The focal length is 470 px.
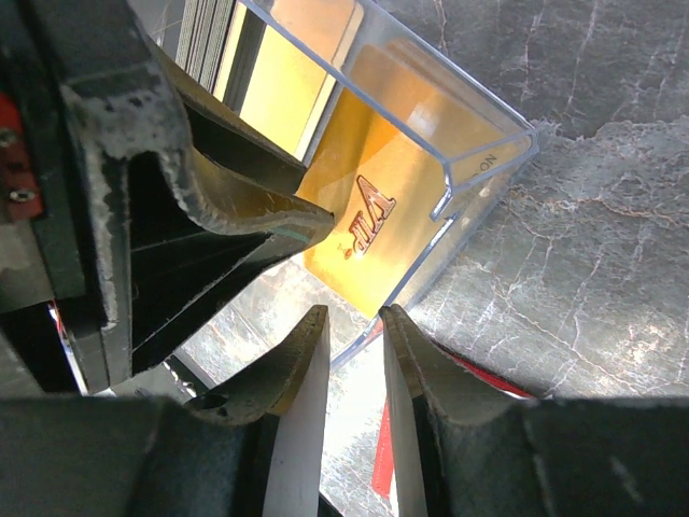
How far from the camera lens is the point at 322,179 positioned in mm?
164

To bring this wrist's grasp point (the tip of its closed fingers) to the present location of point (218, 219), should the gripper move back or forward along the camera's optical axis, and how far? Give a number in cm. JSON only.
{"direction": "back", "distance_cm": 6.3}

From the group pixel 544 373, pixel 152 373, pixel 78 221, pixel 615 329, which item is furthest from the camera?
pixel 152 373

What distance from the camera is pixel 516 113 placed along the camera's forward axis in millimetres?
139

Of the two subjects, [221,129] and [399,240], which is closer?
[221,129]

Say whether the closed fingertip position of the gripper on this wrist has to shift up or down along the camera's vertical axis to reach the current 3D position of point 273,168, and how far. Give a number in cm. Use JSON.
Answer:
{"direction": "up", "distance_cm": 4.6}

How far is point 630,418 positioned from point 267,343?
0.25m

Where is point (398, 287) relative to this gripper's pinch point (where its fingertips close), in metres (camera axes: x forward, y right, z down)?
(0.016, 0.015, -0.007)

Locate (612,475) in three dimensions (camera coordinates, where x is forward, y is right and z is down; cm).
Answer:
(3.0, 1.8, 1.4)

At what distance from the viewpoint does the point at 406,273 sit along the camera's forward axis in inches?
6.38

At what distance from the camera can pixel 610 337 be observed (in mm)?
146

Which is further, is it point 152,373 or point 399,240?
point 152,373

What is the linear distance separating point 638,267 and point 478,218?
52 millimetres

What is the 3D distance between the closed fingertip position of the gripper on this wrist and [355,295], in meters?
0.03

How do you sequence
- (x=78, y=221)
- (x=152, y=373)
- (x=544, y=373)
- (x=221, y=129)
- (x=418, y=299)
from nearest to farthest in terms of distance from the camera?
(x=78, y=221) < (x=221, y=129) < (x=544, y=373) < (x=418, y=299) < (x=152, y=373)

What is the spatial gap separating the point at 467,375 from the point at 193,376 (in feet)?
1.00

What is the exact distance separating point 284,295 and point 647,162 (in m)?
0.17

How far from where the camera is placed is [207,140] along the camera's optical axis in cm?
12.1

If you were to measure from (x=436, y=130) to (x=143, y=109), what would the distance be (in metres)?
0.10

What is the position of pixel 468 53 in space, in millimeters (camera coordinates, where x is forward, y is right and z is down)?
(146, 40, -65)

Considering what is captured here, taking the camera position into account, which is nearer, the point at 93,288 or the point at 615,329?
the point at 93,288

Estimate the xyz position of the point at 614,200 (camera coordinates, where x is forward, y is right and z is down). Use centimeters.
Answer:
(13.3, 7.9, -1.7)

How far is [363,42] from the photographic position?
0.16 metres

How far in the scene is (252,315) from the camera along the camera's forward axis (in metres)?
0.27

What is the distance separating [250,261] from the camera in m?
0.14

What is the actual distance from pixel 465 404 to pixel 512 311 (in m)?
0.10

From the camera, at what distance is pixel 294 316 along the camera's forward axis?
0.25 m
